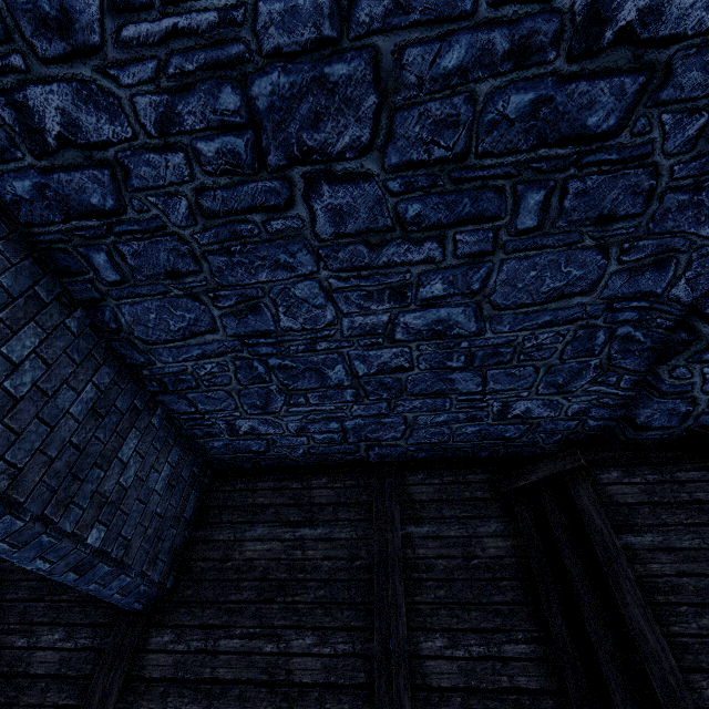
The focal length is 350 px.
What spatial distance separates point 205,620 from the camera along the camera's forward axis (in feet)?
13.3

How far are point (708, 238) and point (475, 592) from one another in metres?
3.95

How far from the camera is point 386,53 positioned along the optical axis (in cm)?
204

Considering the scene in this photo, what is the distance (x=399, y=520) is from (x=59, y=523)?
350 cm

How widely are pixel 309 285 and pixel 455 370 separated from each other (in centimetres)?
181

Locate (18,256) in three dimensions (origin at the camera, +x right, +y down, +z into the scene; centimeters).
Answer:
(-268, -78, 283)

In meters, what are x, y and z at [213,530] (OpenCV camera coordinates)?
(-1.91, 2.38, 4.80)

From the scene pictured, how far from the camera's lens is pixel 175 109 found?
226 cm

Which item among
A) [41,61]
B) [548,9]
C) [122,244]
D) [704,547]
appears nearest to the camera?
[548,9]

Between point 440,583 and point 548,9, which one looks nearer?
point 548,9

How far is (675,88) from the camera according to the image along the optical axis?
210 centimetres

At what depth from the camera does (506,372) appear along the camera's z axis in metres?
3.81

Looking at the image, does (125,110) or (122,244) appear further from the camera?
(122,244)

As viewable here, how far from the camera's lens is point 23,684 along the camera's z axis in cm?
385

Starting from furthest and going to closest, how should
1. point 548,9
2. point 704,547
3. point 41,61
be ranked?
point 704,547 > point 41,61 > point 548,9

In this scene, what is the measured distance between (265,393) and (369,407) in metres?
1.25

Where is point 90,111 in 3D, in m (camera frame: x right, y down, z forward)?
(-1.70, -1.56, 2.28)

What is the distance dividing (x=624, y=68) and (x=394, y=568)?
4.78 metres

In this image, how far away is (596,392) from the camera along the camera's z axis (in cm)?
399

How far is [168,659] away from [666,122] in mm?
6399

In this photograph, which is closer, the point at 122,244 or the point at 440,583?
the point at 122,244

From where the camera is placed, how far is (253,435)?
4797 mm

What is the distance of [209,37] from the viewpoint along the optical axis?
2016mm
